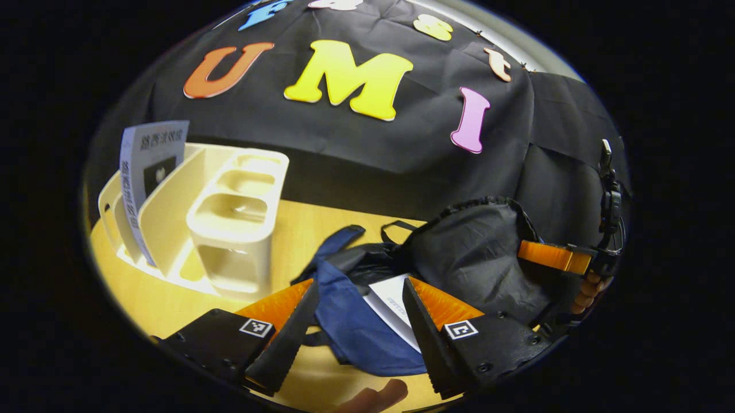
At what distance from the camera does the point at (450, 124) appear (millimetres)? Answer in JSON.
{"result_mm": 523}
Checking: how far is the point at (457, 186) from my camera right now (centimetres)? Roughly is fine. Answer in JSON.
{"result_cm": 64}
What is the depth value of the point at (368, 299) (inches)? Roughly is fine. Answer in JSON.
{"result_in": 10}
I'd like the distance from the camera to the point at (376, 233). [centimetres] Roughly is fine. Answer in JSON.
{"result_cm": 53}
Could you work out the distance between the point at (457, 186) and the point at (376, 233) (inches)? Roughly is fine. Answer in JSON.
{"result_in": 15}
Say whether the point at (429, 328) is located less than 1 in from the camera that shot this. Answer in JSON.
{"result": false}
